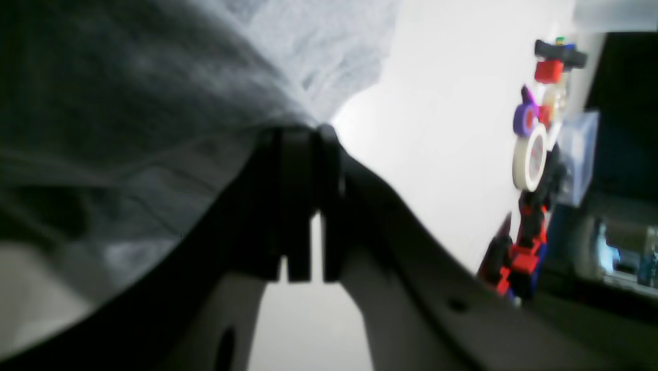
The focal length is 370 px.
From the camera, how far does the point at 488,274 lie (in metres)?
0.565

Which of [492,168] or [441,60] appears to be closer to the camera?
[441,60]

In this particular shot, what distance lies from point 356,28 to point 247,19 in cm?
10.1

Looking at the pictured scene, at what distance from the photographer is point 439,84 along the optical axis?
15.29 inches

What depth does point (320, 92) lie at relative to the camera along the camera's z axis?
26.0 cm

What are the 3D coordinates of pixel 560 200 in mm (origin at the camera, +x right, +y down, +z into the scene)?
(462, 29, 756)

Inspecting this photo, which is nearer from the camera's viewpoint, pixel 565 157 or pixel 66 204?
pixel 66 204

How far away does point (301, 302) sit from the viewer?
0.281 m

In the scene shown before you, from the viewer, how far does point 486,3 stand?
0.450 meters

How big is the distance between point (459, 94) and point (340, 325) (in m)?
0.286

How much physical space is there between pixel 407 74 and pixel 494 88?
23.0 centimetres

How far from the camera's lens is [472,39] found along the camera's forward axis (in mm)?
432

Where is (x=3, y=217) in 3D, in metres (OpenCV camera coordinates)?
(-0.133, 0.013, 0.143)

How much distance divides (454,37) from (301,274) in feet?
1.247

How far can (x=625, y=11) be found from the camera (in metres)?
0.706

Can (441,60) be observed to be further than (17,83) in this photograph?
Yes

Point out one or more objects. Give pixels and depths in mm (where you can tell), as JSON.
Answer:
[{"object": "tape roll", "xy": [529, 158], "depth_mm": 615}, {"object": "cloth", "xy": [84, 70]}]

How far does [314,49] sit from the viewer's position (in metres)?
0.250
